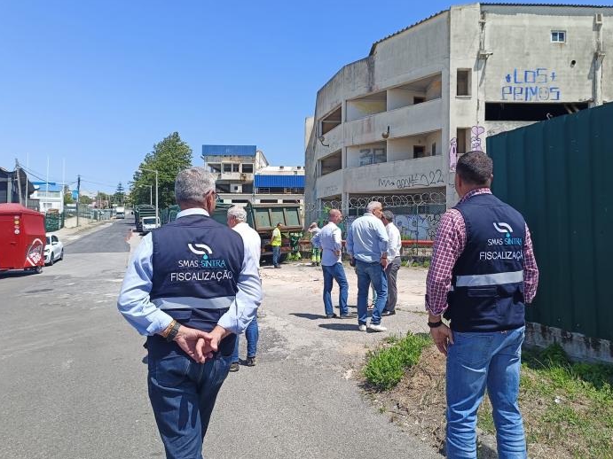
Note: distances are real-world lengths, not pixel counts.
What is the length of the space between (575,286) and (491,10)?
84.7ft

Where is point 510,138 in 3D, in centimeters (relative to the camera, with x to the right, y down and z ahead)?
(252, -113, 598)

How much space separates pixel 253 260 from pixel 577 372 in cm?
367

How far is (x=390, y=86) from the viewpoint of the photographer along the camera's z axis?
30076 mm

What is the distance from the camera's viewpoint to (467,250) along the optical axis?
2.73m

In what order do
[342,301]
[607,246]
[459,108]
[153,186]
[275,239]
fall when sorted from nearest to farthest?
[607,246] → [342,301] → [275,239] → [459,108] → [153,186]

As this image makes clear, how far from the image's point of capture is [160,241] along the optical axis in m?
2.49

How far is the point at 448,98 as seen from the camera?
26.6 meters

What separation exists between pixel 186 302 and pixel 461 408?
5.26 ft

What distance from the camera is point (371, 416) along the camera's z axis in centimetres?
446

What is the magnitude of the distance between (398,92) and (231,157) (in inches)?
1935

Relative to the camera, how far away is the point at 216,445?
3916 millimetres

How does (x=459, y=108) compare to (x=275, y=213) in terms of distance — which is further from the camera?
(x=459, y=108)

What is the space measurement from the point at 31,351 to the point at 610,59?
96.6 feet

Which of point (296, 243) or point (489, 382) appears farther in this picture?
point (296, 243)

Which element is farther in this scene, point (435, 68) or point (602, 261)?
point (435, 68)

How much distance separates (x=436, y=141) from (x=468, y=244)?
28.4 meters

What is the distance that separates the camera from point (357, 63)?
3293 cm

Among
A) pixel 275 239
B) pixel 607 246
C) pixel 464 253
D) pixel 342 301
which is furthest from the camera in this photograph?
pixel 275 239

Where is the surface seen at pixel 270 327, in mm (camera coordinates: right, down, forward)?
(-601, 1626, 8215)

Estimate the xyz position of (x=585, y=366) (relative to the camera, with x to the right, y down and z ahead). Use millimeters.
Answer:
(2714, 1331, 4708)

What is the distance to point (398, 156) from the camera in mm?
31293

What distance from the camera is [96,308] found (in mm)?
10908
